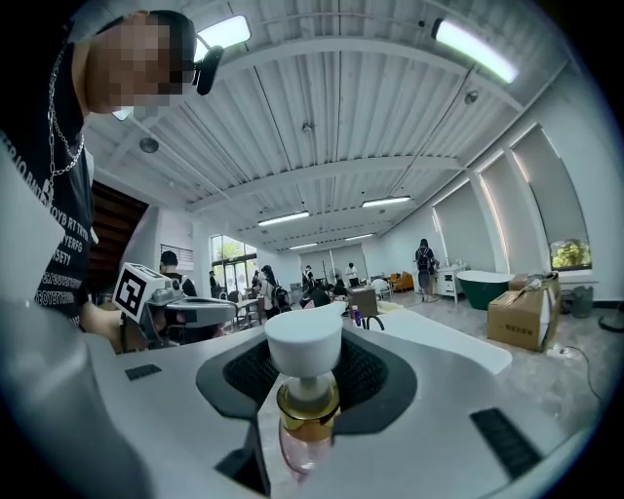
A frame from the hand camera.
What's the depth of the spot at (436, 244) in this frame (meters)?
approximately 3.525 m
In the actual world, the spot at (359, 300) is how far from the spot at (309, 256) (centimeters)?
approximately 330.3 cm
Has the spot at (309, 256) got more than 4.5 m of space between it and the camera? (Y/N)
Y
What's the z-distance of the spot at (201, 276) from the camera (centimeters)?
approximately 246.6 cm
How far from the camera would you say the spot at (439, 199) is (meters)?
approximately 3.114 m
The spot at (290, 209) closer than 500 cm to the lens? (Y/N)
Y
